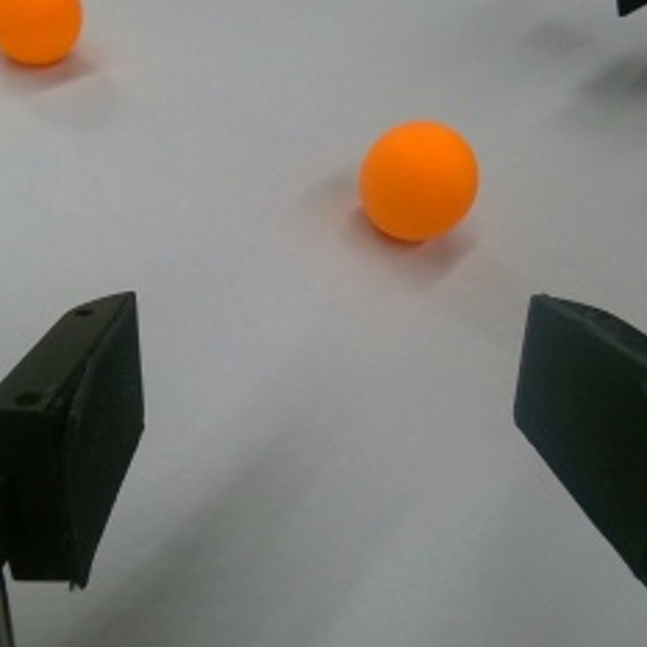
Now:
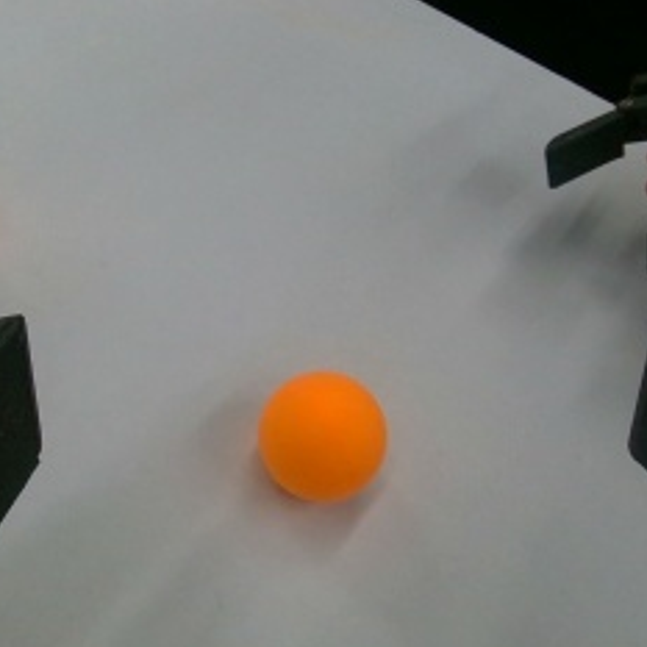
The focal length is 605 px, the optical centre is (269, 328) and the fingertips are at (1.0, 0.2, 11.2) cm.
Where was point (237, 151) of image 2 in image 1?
[318, 13]
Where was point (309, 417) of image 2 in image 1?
[409, 153]
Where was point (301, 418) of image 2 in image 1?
[400, 160]
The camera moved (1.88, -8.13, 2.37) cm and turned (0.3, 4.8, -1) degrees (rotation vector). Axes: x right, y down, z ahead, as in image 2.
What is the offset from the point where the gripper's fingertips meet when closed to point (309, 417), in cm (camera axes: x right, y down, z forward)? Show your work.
Same point in image 1: (409, 153)
Lens distortion: small
With the camera's turn undone = (409, 153) rotated by (-0.3, -4.8, 1) degrees = (359, 161)
Shift in y = 161 - 417 = -256 px
Pixels from centre = 161 - 328 = -167 px
Depth = (focal length * move down - pixels from centre * move ahead) / shift = (605 * (-8.13) - (-167) * 2.37) / (-256) = (-4918.65 - (-395.79)) / (-256) = -4522.86 / (-256) = 17.7 cm
Right of the camera = (x - centre x) * depth / focal length = (309 - 269) * 17.7 / 605 = 1.2 cm
Down from the camera = (y - centre y) * depth / focal length = (417 - 328) * 17.7 / 605 = 2.6 cm
Offset = (right, down, depth) - fingertips = (1.2, 2.6, 17.7) - (1.0, 0.2, 11.2) = (0.2, 2.4, 6.5) cm
Between the fingers? no
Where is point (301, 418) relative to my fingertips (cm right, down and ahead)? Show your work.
Same point in image 1: (400, 160)
Lens distortion: small
With the camera's turn undone = (400, 160) rotated by (-0.3, -4.8, 1) degrees = (350, 168)
Shift in y = 168 - 418 = -250 px
Pixels from centre = 168 - 328 = -160 px
Depth = (focal length * move down - pixels from centre * move ahead) / shift = (605 * (-8.13) - (-160) * 2.37) / (-250) = (-4918.65 - (-379.2)) / (-250) = -4539.45 / (-250) = 18.2 cm
Right of the camera = (x - centre x) * depth / focal length = (301 - 269) * 18.2 / 605 = 1.0 cm
Down from the camera = (y - centre y) * depth / focal length = (418 - 328) * 18.2 / 605 = 2.7 cm
Offset = (right, down, depth) - fingertips = (1.0, 2.7, 18.2) - (1.0, 0.2, 11.2) = (0.0, 2.5, 7.0) cm
Between the fingers? no
